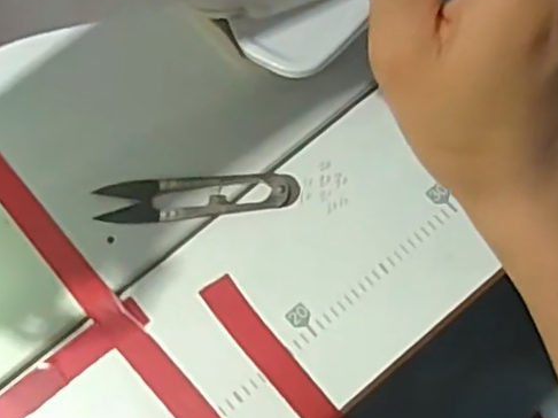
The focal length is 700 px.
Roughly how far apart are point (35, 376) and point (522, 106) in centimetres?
28.0

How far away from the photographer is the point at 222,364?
0.359m

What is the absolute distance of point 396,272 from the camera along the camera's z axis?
361 mm

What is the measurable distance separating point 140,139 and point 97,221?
5.2 centimetres

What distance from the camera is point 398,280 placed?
360 millimetres

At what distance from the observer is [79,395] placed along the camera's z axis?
535mm

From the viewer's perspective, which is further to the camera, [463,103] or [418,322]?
[418,322]

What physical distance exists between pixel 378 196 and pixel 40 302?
18.5 cm

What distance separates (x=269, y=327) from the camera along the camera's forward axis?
360mm

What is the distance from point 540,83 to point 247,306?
8.06 inches

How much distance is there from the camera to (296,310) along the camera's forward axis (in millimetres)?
361

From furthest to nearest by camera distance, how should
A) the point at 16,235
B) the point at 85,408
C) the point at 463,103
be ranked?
the point at 85,408
the point at 16,235
the point at 463,103

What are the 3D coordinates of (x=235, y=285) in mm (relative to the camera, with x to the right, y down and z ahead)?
(-22, 41, 369)

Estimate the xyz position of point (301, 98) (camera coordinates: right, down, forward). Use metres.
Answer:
(0.014, -0.061, 0.400)

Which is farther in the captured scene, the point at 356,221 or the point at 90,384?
the point at 90,384

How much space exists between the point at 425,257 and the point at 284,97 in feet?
0.397

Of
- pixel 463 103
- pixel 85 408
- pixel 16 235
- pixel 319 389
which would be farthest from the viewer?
pixel 85 408

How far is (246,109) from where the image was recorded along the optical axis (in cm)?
40.4

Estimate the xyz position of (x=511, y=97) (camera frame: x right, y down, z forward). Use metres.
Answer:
(0.071, -0.034, 0.210)

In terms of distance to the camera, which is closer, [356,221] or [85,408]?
[356,221]

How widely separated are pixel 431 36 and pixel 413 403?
0.893 m

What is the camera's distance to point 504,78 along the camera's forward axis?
0.206 m

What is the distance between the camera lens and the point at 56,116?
0.416 m
